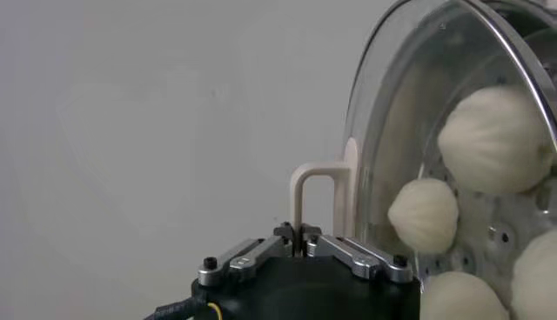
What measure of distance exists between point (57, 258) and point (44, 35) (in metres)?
0.420

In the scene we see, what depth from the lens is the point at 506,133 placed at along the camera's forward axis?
7.32 inches

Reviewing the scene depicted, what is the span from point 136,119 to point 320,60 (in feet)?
1.170

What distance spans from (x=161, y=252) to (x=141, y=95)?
302mm

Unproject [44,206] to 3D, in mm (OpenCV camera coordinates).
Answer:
(-449, 80, 546)

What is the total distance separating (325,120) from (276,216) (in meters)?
0.202

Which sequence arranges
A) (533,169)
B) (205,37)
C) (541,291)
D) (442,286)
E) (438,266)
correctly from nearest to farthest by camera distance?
(541,291)
(533,169)
(442,286)
(438,266)
(205,37)

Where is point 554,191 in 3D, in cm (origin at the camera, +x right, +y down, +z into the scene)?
(18.5, 1.8, 19.1)

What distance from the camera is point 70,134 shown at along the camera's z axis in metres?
0.535

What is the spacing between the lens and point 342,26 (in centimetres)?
51.0

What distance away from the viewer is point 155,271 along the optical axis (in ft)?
1.835

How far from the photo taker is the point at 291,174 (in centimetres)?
53.8

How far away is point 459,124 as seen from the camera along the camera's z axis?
0.679ft

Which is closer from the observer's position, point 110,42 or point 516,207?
point 516,207

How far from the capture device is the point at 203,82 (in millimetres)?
524

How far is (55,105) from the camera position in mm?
530

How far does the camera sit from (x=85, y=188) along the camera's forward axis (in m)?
0.544

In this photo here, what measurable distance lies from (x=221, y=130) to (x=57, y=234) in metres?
0.380

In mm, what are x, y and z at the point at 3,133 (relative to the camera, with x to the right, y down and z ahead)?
(-513, -58, 532)

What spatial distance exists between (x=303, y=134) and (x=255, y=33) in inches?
7.88

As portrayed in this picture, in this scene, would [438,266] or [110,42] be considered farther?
[110,42]

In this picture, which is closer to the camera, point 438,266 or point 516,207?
point 516,207

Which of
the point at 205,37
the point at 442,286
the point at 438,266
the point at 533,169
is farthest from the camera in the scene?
the point at 205,37
